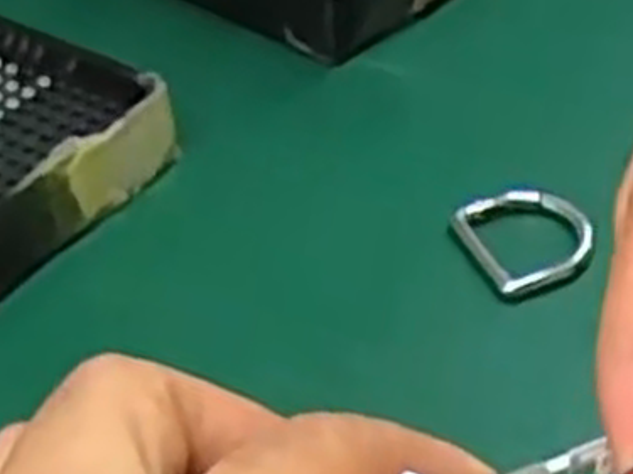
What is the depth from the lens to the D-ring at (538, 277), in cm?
33.5
